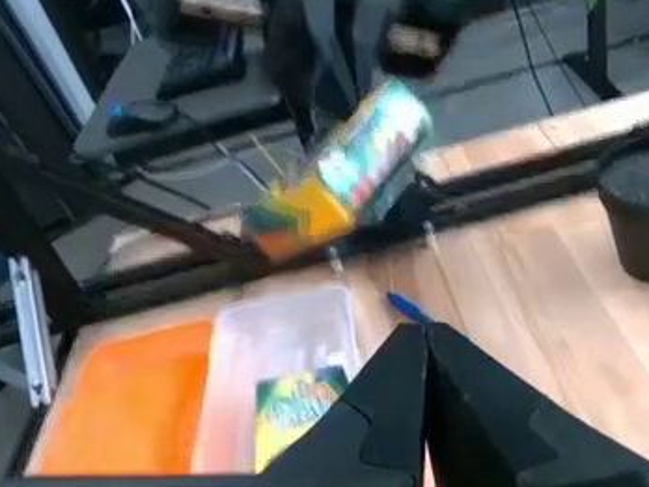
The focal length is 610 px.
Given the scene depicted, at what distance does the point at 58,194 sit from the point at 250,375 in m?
0.271

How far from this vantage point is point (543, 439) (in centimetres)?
6.3

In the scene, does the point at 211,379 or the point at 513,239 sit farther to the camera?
the point at 513,239

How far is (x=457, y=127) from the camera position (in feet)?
8.787

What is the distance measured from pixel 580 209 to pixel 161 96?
74.7cm

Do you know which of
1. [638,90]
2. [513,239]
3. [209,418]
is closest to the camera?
[209,418]

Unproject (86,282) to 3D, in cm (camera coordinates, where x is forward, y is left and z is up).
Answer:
(75.0, 28.3, -4.7)

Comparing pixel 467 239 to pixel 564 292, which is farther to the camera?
pixel 467 239

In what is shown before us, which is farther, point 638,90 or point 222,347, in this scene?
point 638,90

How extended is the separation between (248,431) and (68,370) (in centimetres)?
24.5

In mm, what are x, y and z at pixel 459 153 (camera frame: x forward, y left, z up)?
(795, -181, 119)

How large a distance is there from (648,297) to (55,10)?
3.597 metres

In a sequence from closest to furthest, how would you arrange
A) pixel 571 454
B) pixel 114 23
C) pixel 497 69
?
1. pixel 571 454
2. pixel 497 69
3. pixel 114 23

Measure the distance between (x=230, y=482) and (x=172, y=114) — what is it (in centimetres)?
101.7

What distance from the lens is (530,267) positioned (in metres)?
0.592

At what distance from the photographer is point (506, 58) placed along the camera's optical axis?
10.362ft

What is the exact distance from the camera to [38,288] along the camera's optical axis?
26.58 inches

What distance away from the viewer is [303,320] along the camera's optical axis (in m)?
0.608

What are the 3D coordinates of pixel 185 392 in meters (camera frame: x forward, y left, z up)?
(0.573, 0.127, -0.138)

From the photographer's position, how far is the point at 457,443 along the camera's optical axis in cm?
7.8

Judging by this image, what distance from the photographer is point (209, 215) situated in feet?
2.685

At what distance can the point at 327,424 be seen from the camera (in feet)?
0.223

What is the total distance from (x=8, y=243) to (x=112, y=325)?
137 mm
